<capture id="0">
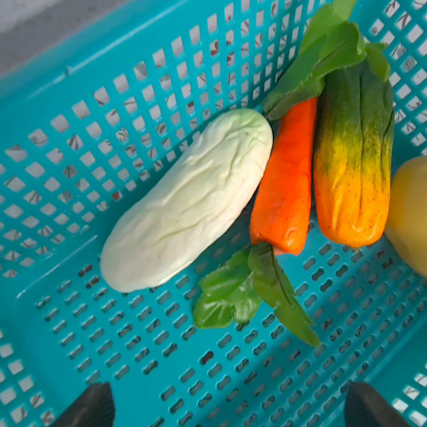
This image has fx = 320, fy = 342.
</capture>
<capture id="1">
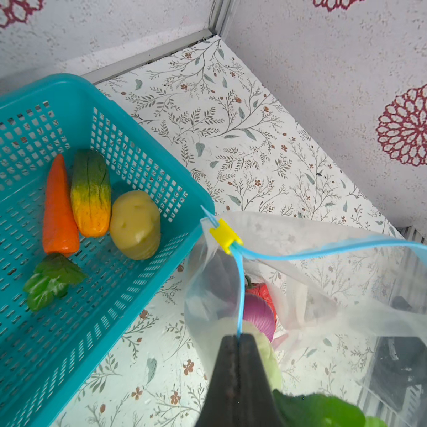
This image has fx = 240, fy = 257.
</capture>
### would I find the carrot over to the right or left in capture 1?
Left

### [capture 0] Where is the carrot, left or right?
Right

